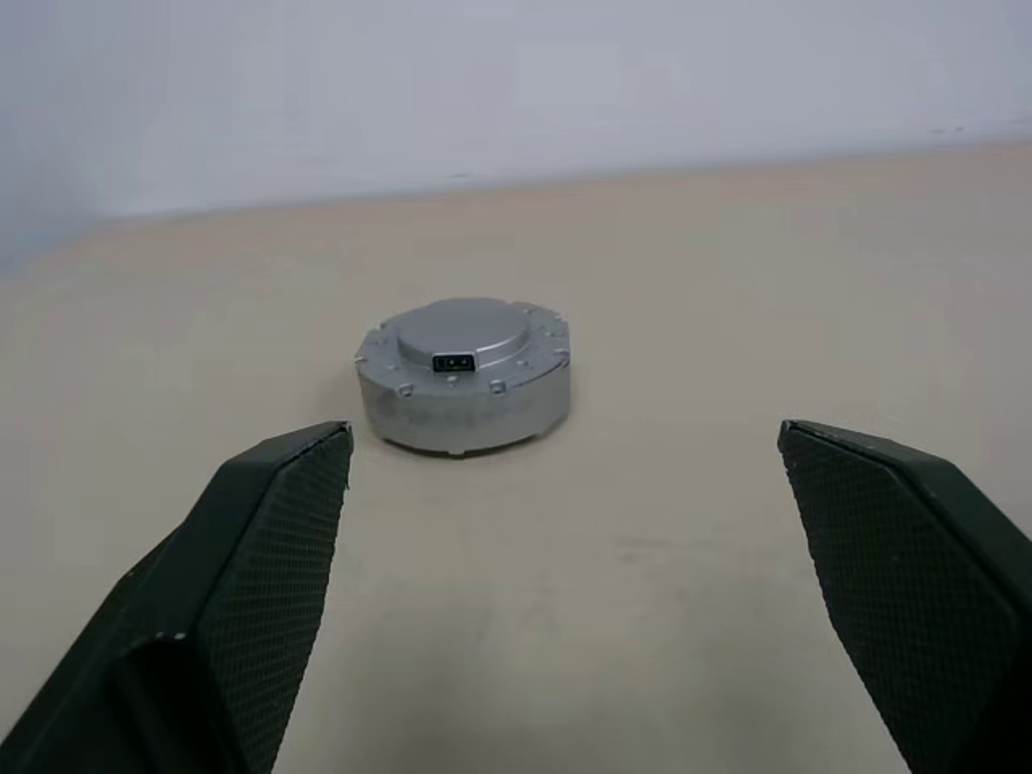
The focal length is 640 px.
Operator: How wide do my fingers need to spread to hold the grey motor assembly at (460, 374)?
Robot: I'd estimate 0.080 metres.
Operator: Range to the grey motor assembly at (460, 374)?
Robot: It's about 0.233 metres away.
